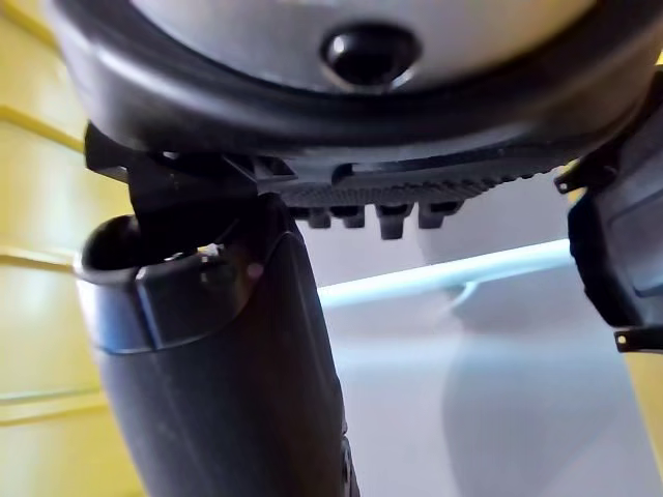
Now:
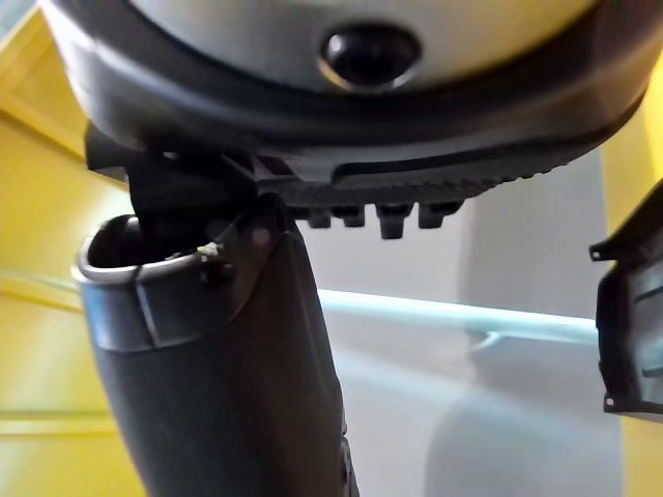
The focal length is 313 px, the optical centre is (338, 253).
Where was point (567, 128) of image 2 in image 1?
on the gripper
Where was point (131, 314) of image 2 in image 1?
moved
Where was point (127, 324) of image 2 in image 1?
moved
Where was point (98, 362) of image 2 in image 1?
on the gripper
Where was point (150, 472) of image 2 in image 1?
on the gripper
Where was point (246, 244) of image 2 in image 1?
on the gripper
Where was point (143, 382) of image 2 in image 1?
on the gripper
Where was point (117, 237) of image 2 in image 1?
on the gripper
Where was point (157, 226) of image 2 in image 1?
on the gripper
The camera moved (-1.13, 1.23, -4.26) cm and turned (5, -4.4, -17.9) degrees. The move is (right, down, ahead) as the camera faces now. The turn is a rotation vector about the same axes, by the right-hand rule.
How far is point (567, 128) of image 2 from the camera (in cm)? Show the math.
Match in image 1: it moves with the camera, so can't triangulate
Estimated depth ≈ 6.0 cm
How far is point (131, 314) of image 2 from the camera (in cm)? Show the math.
Match in image 1: it moved, so can't triangulate
Estimated depth ≈ 6.3 cm
